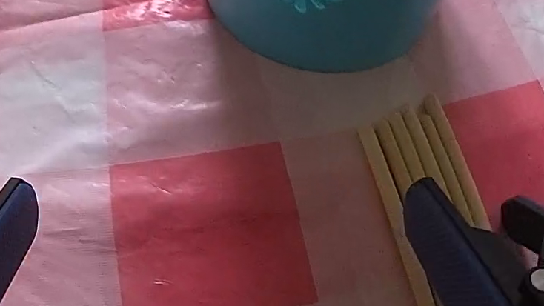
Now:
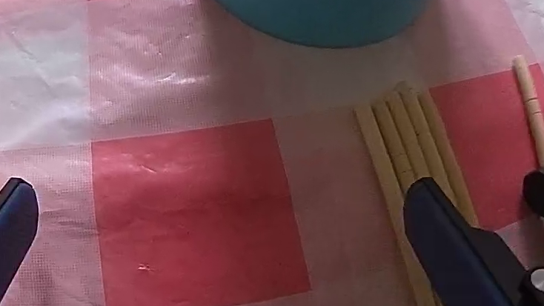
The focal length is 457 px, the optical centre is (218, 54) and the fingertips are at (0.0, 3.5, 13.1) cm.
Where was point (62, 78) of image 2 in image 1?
[81, 105]
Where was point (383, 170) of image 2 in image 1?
[385, 188]
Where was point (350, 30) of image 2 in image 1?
[352, 55]
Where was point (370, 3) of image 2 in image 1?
[370, 29]
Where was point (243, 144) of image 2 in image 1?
[252, 166]
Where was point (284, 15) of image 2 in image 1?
[289, 43]
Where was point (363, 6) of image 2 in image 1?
[363, 32]
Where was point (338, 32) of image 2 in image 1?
[341, 58]
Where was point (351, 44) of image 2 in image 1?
[354, 68]
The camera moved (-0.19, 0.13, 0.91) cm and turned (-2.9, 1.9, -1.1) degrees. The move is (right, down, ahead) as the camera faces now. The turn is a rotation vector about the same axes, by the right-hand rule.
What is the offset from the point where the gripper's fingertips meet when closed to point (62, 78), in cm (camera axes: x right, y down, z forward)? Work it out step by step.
Match in image 1: (81, 105)
Lens distortion: small
Corrected for the turn = (81, 105) rotated by (2.9, -1.9, 1.1) degrees = (64, 79)
Shift in x = 64 - 62 = 2 px, too small to triangulate
Depth by eye: about 15.4 cm
Right of the camera: about -5.5 cm
Down from the camera: about 0.8 cm
Offset = (right, down, depth) - fingertips = (-5.5, 0.8, 15.4) - (0.0, 3.5, 13.1) = (-5.5, -2.7, 2.3) cm
Would closing now pinch that exact spot? no
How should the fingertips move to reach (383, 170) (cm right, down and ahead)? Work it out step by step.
Match in image 1: (385, 188)
Lens distortion: too large to triangulate
Depth by eye: about 13.7 cm
Right of the camera: about 5.3 cm
Down from the camera: about 3.8 cm
Offset = (right, down, depth) - fingertips = (5.3, 3.8, 13.7) - (0.0, 3.5, 13.1) = (5.3, 0.3, 0.6) cm
Would closing now pinch that exact spot? no
